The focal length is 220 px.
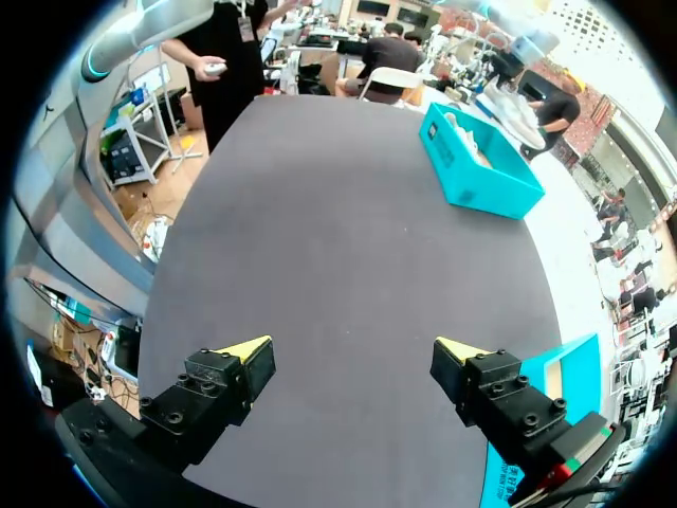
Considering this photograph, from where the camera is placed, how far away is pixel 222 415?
52mm

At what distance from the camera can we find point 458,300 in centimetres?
39.3

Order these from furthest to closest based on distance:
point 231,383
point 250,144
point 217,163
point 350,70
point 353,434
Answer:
1. point 350,70
2. point 250,144
3. point 217,163
4. point 353,434
5. point 231,383

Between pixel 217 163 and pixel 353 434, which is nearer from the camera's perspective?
pixel 353 434

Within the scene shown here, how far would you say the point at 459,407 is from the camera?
0.07 m

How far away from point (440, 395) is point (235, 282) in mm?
396

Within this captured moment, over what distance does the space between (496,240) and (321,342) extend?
1.602ft

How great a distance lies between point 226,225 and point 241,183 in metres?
0.12

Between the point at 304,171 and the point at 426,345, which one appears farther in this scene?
the point at 304,171

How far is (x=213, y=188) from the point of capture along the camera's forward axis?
1.389ft

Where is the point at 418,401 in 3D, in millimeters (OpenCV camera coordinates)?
(103, 227, 294)

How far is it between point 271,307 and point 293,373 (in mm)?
109

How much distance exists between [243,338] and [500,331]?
48.3 cm

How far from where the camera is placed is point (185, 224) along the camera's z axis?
0.37 meters

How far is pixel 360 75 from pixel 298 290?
210.2 cm

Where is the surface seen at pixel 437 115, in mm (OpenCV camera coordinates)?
(255, -442, 545)

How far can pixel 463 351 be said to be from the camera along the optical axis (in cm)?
8.6

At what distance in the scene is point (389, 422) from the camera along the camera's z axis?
0.27m

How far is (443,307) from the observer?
1.252ft

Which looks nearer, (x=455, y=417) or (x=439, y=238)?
(x=455, y=417)

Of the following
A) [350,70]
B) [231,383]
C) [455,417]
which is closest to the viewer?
[231,383]

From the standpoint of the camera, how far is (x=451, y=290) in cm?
40.1

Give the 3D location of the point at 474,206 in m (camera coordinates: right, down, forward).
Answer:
(0.321, -0.142, 0.523)
